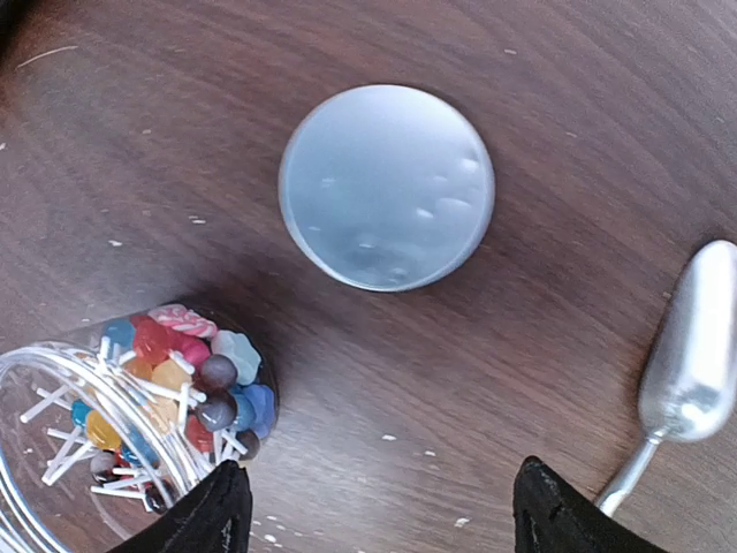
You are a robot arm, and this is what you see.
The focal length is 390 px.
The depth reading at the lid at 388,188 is 15.1 cm.
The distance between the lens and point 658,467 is 17.5 cm.
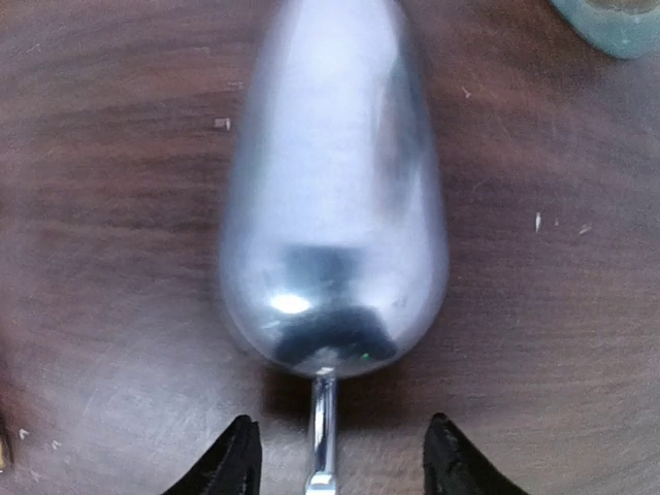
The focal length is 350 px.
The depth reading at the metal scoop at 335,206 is 7.5 cm.
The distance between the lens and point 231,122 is 10.2 cm.
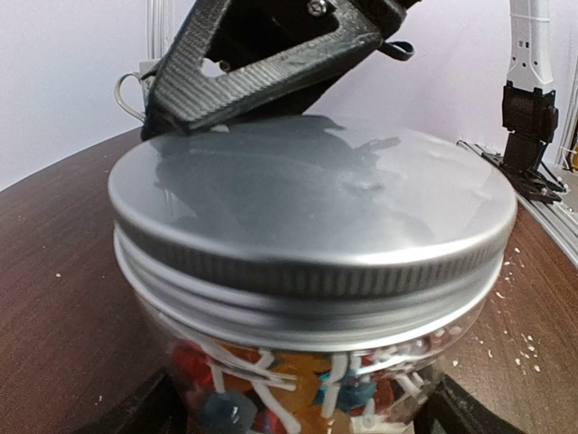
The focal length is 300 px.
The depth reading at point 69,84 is 40.7 cm.
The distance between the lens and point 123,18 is 48.2 cm.
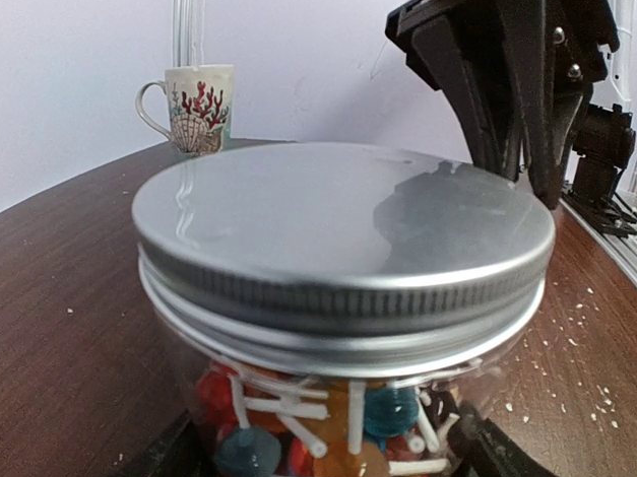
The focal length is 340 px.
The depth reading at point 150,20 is 53.4 cm.
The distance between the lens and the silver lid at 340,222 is 5.4 cm.
